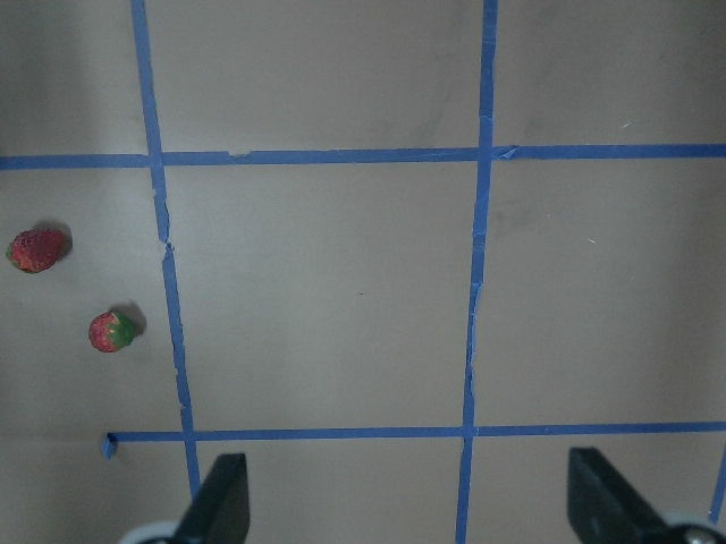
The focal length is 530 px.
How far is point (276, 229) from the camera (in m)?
0.403
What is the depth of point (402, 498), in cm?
47.9
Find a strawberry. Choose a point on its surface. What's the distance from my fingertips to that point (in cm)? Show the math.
Where the fingertips would meet: pixel (405, 463), depth ~ 16.0 cm
Strawberry: pixel (34, 252), depth ~ 38.0 cm
Forward = object depth - fingertip depth = 38.0 - 16.0 = 22.0 cm
Right of the fingertips ~ -25.1 cm
Down from the fingertips ~ -7.3 cm
Straight-line distance = sqrt(forward**2 + right**2 + down**2) = sqrt(22.0**2 + (-25.1)**2 + (-7.3)**2) = 34.2 cm
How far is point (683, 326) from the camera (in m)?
0.430
